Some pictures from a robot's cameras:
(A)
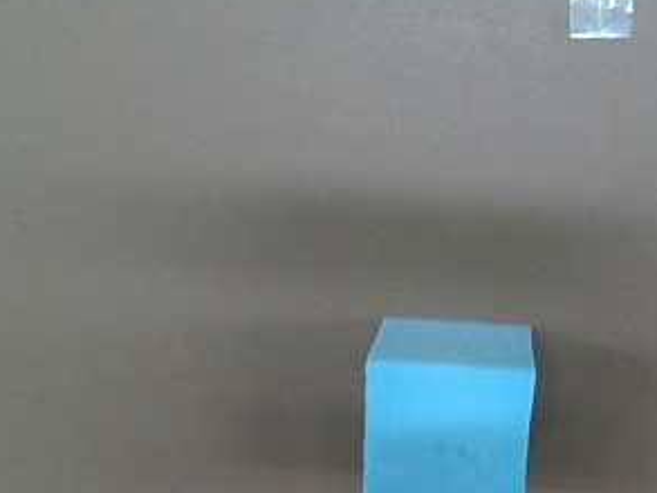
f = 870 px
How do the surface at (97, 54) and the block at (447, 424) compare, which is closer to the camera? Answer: the block at (447, 424)
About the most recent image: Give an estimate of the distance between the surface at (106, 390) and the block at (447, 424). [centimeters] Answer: 15.9 cm
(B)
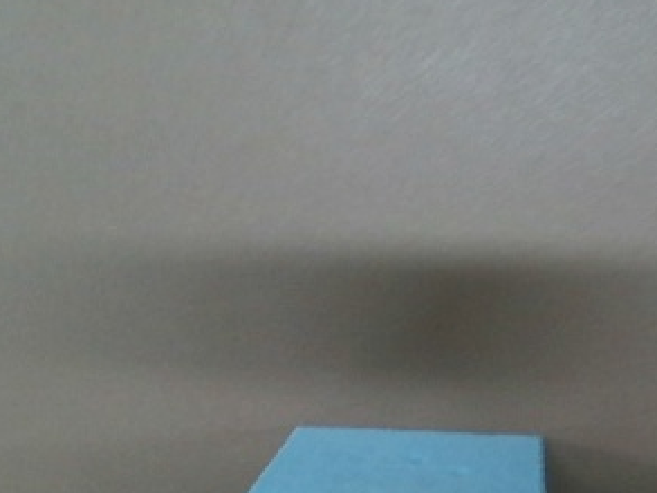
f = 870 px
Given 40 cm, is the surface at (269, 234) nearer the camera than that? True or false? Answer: true
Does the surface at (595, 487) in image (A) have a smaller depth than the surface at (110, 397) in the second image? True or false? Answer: false
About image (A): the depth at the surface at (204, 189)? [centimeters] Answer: 35.7 cm
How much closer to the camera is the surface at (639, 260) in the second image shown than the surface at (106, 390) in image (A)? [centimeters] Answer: 18.7 cm
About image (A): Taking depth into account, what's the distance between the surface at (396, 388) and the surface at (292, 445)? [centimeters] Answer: 9.3 cm
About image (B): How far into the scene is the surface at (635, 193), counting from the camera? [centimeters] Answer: 19.3 cm
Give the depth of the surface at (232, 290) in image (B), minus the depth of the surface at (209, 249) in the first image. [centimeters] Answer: -14.7 cm
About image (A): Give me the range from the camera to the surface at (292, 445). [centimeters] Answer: 37.3 cm
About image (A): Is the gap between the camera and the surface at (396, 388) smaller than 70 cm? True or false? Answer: true
